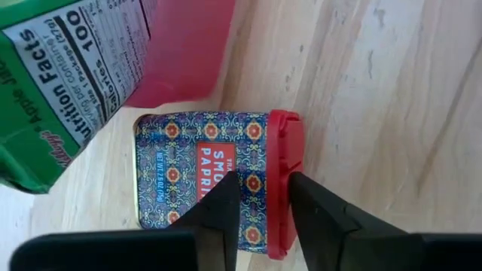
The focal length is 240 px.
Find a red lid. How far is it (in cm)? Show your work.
Location: (285, 138)
Opposite edges: (285, 111), (285, 256)
Size in the image = 256 − 111 = 145 px
True size ≈ 6.3 cm
Depth = focal length × true size / size in the image = 240 × 6.3 / 145 = 10.4 cm
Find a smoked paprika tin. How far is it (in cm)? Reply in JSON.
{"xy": [196, 145], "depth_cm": 11.6}
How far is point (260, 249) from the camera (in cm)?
10.5
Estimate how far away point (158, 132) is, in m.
0.12
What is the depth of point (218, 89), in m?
0.15
